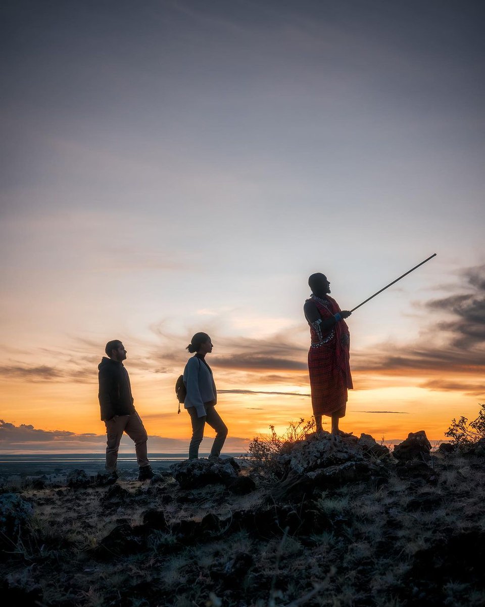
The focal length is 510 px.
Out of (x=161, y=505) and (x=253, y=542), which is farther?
(x=161, y=505)

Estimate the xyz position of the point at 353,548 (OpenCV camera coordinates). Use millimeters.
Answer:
(917, 2019, 4223)

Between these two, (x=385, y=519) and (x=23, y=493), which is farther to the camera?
(x=23, y=493)

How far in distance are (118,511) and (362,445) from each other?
384 cm

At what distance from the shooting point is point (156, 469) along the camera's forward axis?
52.4ft

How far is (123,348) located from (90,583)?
21.9 ft

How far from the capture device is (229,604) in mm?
3656

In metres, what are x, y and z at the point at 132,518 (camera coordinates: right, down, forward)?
(-1.38, 2.70, 6.41)

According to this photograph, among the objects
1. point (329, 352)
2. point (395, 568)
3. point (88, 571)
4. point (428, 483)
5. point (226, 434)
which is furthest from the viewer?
point (226, 434)

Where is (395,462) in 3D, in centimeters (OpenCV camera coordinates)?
(227, 235, 757)

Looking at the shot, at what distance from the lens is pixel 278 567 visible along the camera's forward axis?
13.5ft

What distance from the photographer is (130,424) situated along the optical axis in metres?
10.5

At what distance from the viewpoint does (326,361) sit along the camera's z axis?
8555 millimetres

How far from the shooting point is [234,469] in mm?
8523

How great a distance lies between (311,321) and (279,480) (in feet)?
8.83

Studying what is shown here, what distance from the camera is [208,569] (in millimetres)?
4309

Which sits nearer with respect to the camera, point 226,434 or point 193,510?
point 193,510

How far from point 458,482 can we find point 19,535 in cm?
475

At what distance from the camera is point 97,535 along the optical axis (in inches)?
217

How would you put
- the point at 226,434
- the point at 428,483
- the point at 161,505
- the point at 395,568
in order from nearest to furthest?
the point at 395,568 < the point at 428,483 < the point at 161,505 < the point at 226,434

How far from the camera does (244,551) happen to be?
4504 mm

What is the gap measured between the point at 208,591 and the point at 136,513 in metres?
3.08

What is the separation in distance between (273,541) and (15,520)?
280 centimetres
